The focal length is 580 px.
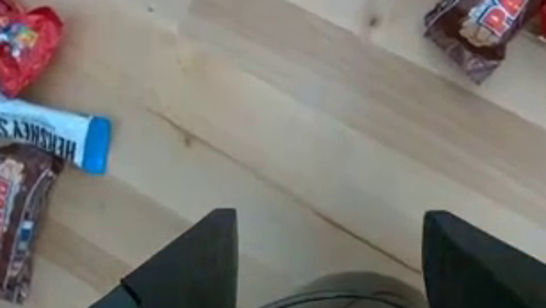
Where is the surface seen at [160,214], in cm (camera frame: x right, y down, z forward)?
(-6.5, 3.5, 34.0)

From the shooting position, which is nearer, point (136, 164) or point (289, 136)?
point (289, 136)

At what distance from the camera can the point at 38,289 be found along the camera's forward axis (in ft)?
1.22

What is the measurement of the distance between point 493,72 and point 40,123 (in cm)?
24.8

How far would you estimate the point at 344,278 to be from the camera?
1.037 ft

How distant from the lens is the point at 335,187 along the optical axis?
311 mm

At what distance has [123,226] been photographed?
34.8 centimetres

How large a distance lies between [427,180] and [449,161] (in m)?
0.01

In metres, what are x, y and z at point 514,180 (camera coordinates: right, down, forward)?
(0.121, 0.013, 0.286)

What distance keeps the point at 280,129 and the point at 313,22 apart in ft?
0.19

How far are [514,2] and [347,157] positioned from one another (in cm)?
11.1

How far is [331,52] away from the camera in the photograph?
301 millimetres

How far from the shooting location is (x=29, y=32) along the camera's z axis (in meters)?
0.32

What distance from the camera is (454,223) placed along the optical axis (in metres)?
0.10

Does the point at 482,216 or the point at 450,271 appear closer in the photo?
the point at 450,271

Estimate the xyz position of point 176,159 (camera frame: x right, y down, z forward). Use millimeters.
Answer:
(-54, 3, 333)

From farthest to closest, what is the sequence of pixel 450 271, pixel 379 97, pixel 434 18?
pixel 379 97
pixel 434 18
pixel 450 271

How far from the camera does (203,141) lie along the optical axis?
327 mm

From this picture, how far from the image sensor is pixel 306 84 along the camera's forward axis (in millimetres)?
307

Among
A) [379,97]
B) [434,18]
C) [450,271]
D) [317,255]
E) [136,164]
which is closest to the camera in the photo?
[450,271]

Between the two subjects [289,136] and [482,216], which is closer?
[482,216]

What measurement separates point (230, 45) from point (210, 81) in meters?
0.02

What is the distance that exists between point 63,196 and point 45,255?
4.1 cm
